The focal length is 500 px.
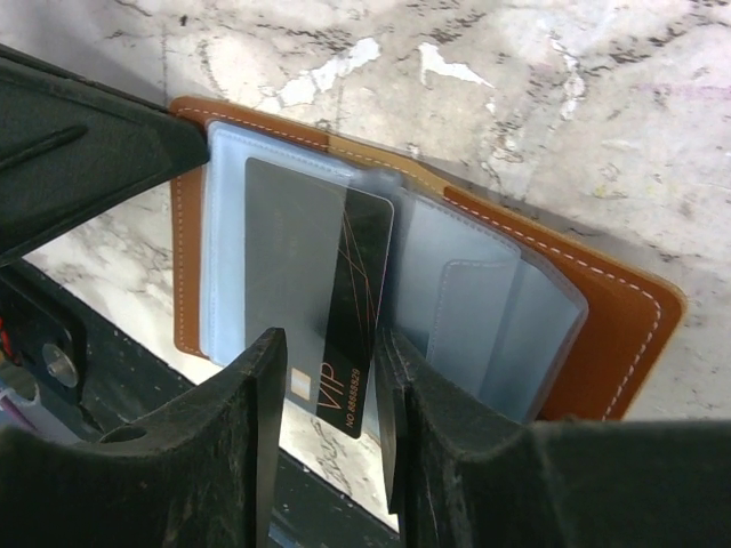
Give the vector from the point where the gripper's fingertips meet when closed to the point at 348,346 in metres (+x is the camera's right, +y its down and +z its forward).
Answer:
(0.005, 0.003, 0.005)

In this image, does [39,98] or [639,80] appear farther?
[39,98]

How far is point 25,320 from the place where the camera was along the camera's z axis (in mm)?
285

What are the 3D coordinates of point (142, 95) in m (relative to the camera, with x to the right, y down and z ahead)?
(-0.081, -0.065, 0.176)

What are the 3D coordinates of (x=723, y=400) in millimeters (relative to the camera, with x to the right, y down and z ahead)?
(89, 31, 124)

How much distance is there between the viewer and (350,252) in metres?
0.142

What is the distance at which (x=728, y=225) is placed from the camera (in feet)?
0.356

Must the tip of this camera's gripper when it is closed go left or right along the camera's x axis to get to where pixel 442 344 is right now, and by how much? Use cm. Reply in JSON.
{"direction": "right", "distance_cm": 3.2}

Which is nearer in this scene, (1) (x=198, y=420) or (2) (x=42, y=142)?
(1) (x=198, y=420)

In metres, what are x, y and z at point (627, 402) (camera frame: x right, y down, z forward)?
(0.069, 0.034, 0.131)

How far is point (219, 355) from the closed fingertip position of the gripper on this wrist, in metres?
0.061

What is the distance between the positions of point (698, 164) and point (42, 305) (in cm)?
30.4

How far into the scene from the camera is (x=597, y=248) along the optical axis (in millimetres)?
124

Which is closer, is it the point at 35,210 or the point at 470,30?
the point at 470,30

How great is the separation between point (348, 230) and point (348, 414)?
66mm

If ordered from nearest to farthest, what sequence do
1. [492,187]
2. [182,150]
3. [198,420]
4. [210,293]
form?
[198,420] → [492,187] → [182,150] → [210,293]

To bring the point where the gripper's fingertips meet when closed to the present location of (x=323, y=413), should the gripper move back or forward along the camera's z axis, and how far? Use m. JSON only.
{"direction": "forward", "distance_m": 0.024}

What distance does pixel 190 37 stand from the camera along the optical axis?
0.156 meters

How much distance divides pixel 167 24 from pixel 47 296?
19.1cm

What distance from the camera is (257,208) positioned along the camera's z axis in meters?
0.156

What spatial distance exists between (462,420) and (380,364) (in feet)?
0.188

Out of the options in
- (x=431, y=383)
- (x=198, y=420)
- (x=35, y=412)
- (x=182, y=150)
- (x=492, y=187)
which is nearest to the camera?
(x=198, y=420)

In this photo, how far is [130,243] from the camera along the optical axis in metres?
0.217

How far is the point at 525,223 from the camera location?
0.409ft

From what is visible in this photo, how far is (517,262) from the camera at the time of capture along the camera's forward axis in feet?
0.399

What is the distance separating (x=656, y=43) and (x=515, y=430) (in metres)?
0.084

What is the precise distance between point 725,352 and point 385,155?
3.85 inches
